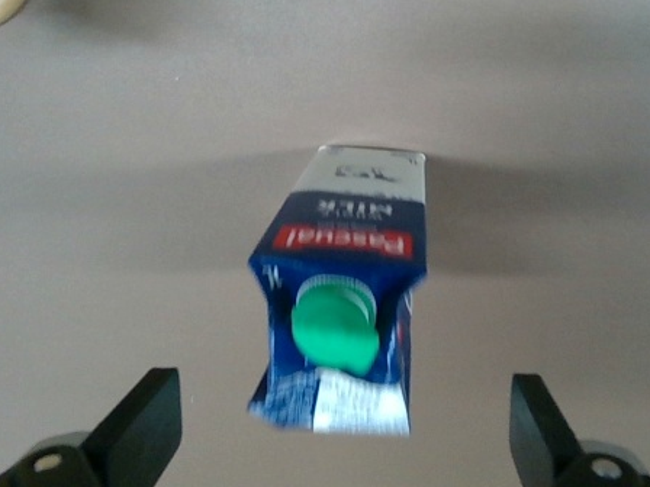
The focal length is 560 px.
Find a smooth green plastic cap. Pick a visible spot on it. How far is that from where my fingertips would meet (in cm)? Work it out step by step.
Where the fingertips would meet: pixel (346, 404), depth ≈ 16.4 cm
Smooth green plastic cap: pixel (338, 321), depth ≈ 21.0 cm
Forward = object depth - fingertip depth = 21.0 - 16.4 = 4.6 cm
Right of the fingertips ≈ -0.6 cm
Down from the fingertips ≈ -1.4 cm
Straight-line distance = √(forward² + right² + down²) = √(4.6² + (-0.6)² + (-1.4)²) = 4.8 cm
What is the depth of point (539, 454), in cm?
12.2
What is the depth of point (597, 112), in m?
0.381
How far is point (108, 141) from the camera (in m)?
0.403
